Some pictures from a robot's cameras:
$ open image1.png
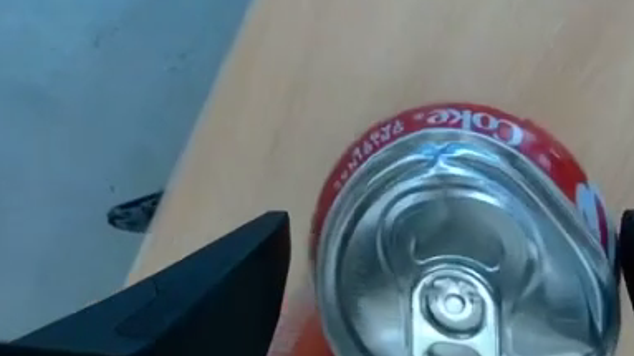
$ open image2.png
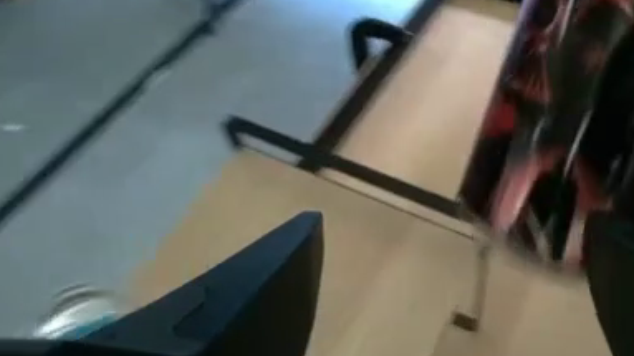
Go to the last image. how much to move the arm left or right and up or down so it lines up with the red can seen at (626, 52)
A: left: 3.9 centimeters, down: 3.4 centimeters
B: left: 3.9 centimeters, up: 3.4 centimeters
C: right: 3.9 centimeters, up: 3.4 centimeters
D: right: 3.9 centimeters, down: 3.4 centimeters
C
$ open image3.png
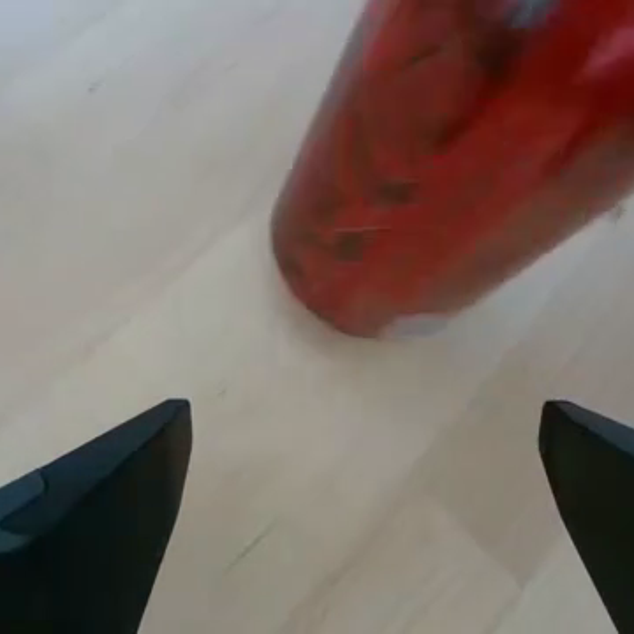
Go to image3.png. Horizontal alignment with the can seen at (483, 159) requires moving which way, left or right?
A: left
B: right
B
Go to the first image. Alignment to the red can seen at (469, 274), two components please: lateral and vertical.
right: 0.3 centimeters, down: 0.2 centimeters
